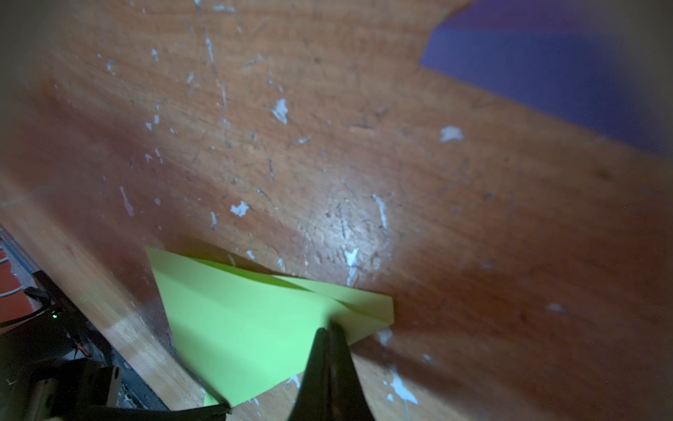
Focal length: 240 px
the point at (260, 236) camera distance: 10.1 cm
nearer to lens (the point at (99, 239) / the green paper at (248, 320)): the green paper at (248, 320)
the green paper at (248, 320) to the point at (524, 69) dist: 13.6 cm
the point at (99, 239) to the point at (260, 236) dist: 18.5 cm
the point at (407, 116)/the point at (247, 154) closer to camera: the point at (407, 116)
